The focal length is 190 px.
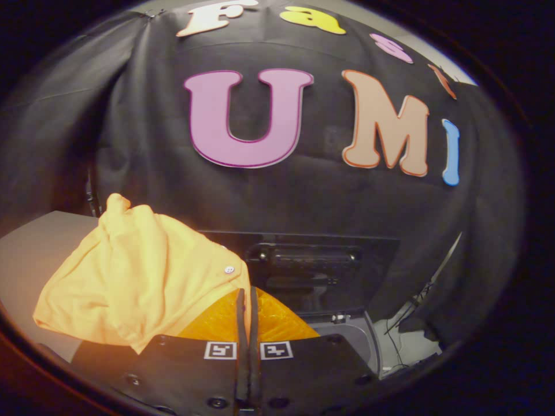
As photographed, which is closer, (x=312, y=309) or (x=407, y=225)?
(x=312, y=309)

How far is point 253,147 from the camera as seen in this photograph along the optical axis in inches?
15.94

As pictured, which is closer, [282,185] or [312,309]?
[312,309]

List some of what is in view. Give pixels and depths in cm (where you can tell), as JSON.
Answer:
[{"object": "yellow shirt", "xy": [139, 283]}, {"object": "open washing machine", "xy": [340, 329], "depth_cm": 30.2}]

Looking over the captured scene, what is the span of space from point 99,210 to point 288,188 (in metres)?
0.589

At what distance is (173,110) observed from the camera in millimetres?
368

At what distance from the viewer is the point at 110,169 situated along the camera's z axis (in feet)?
1.229

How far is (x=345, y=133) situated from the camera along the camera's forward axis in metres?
0.385

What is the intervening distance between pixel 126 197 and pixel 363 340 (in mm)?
736

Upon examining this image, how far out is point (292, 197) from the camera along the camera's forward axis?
45.6 cm

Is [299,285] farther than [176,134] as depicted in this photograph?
No

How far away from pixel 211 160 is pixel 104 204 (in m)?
0.387

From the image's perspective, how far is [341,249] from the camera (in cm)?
28.1

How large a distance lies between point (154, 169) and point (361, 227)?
59.8 cm

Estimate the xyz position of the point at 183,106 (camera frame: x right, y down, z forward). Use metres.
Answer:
(-0.223, -0.298, 0.367)

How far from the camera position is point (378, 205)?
0.470m

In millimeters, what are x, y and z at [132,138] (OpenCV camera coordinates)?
(-383, -227, 370)

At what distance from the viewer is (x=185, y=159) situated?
423 millimetres
